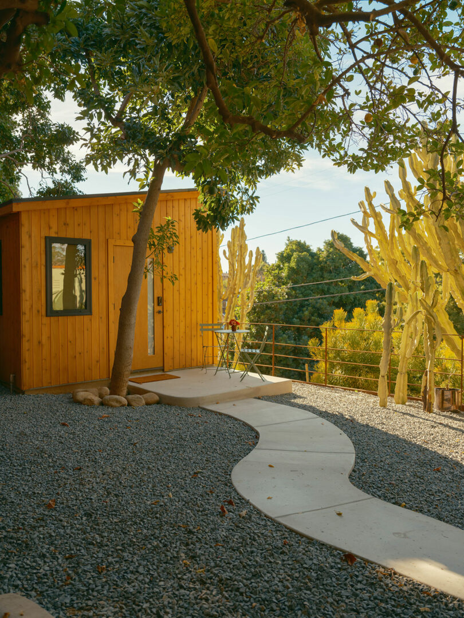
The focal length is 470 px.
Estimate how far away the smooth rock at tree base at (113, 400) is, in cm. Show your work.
Edges: (101, 401), (127, 401)
Real span ≈ 31.9 cm
Span in the image = 127 - 101 = 26 px
Depth = focal length * real span / span in the image = 470 * 31.9 / 26 = 576.7 cm
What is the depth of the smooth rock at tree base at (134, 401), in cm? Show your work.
Edges: (126, 400), (145, 400)
Real span ≈ 23.0 cm
Span in the image = 145 - 126 = 19 px
Depth = focal length * real span / span in the image = 470 * 23.0 / 19 = 568.9 cm
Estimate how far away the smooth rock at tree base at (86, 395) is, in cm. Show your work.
Edges: (72, 397), (100, 399)
Real span ≈ 37.9 cm
Span in the image = sqrt((100 - 72)^2 + (399 - 397)^2) = 28 px
Depth = focal length * real span / span in the image = 470 * 37.9 / 28 = 636.2 cm
